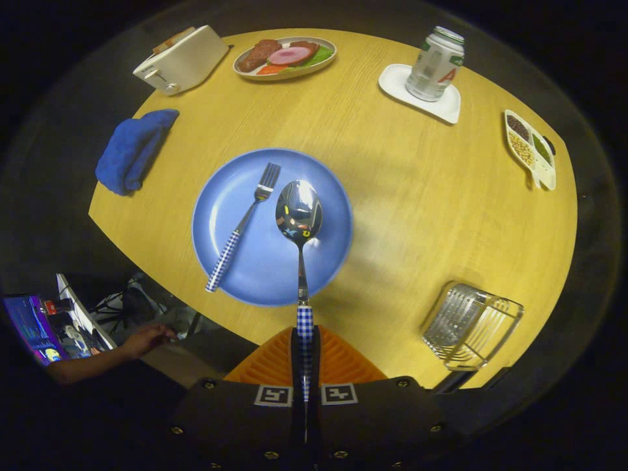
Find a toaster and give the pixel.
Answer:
(181, 60)

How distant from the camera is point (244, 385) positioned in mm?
62

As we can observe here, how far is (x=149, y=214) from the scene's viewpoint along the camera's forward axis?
301mm

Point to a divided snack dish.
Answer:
(529, 149)

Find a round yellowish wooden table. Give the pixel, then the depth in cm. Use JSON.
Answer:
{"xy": [407, 196], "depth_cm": 25.2}

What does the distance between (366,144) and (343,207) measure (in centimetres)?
11.1

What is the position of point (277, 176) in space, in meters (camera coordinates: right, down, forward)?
(-0.046, -0.087, 0.261)

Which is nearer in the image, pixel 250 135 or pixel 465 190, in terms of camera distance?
pixel 465 190

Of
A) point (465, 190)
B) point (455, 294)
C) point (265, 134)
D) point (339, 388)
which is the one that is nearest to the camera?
point (339, 388)

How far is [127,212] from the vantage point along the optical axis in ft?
1.019

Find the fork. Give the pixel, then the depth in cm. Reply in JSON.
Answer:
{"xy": [227, 253], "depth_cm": 24.1}

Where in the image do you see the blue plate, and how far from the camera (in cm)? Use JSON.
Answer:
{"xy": [224, 203], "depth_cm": 26.6}

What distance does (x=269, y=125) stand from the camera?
0.276 m

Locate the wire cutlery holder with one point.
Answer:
(471, 325)

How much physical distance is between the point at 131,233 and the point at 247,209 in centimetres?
27.3

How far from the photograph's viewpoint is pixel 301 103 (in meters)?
0.271

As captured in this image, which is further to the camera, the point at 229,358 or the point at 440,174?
the point at 229,358

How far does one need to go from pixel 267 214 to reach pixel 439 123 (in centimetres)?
30.6

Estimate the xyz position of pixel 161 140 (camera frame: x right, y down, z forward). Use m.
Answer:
(-0.288, -0.213, 0.295)

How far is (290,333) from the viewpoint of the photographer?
122mm

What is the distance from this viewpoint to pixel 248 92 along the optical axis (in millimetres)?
283

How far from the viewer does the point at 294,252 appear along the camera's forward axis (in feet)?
0.853

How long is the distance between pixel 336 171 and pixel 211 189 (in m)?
0.163
